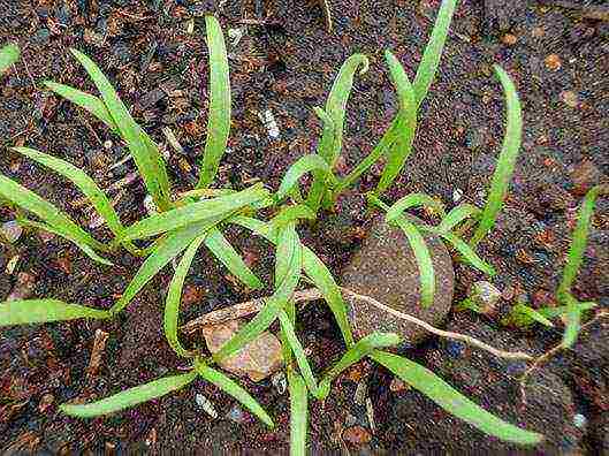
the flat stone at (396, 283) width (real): 2.6 cm
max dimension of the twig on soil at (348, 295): 8.3 cm
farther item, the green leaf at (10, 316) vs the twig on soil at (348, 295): The twig on soil
